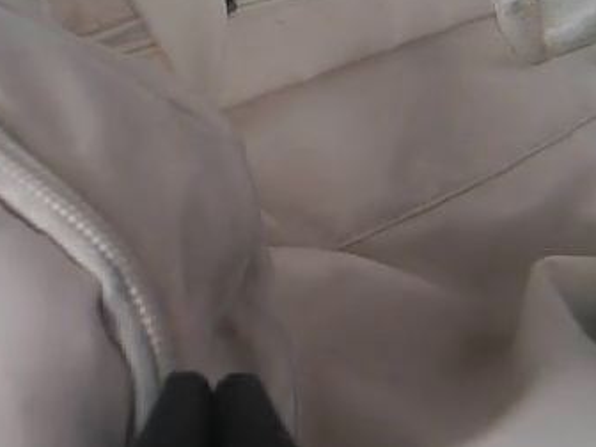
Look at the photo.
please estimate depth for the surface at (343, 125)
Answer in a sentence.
The surface at (343, 125) appears at a camera distance of 32.6 cm.
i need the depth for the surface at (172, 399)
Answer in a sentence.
The surface at (172, 399) is at a depth of 10.5 cm.
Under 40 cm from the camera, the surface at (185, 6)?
Yes.
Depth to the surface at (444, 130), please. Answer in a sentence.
The depth of the surface at (444, 130) is 35.4 cm.
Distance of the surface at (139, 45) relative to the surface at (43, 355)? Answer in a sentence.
The 3D distance between the surface at (43, 355) and the surface at (139, 45) comes to 14.7 cm.
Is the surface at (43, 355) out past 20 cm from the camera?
No.
